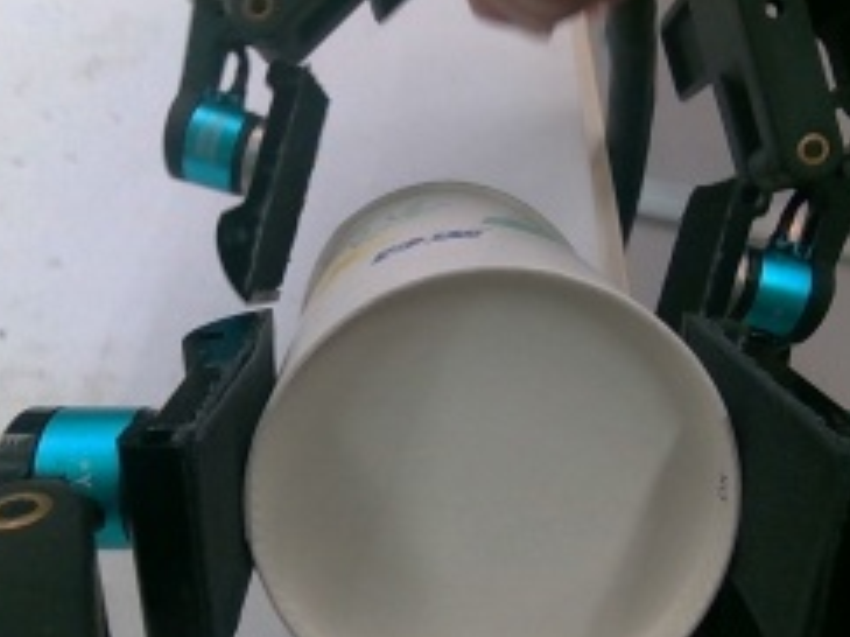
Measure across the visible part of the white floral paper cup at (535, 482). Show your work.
Actual span ≈ 5.4 cm
Edges: (274, 391), (730, 550)
Span in pixels = √((730 − 274)² + (550 − 391)²) = 483 px
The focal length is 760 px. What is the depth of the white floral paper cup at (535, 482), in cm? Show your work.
Distance = focal length × actual span / span in pixels = 760 × 5.4 / 483 = 8.5 cm
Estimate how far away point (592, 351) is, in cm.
8.1
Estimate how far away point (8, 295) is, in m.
0.247
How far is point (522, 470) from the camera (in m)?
0.084
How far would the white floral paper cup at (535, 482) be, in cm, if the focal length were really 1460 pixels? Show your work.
Distance = focal length × actual span / span in pixels = 1460 × 5.4 / 483 = 16.3 cm
